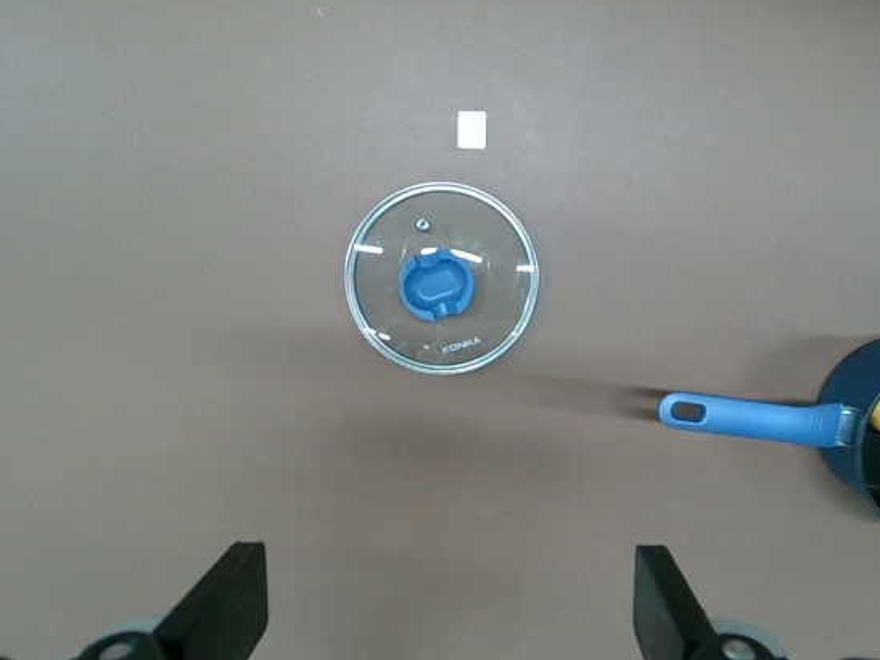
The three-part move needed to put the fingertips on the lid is 3 cm to the left, 7 cm up and 36 cm forward.
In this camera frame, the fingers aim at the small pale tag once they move up.
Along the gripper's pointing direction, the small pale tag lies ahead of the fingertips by 39 cm.
